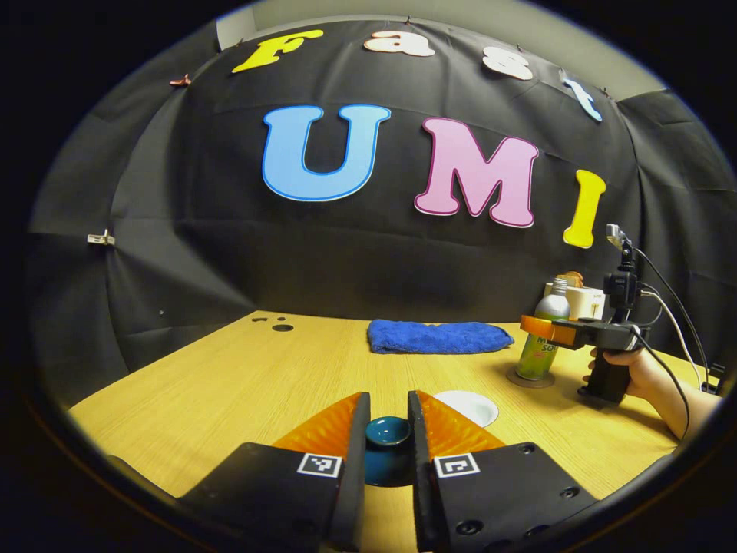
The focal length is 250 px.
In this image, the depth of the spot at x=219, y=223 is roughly 56.5 cm.
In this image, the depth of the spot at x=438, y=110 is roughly 52.3 cm.
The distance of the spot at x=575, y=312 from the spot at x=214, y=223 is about 105.0 cm.
